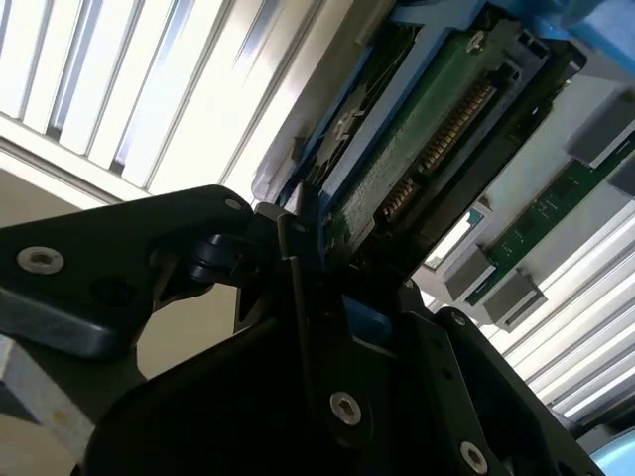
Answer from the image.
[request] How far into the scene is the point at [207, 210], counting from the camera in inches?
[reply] 4.1
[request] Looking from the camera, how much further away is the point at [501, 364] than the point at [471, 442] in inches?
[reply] 1.3
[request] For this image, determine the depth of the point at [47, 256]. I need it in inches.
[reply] 2.7
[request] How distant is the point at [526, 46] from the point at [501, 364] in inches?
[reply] 3.1
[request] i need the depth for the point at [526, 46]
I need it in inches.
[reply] 3.4
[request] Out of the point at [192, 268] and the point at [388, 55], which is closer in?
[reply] point at [192, 268]
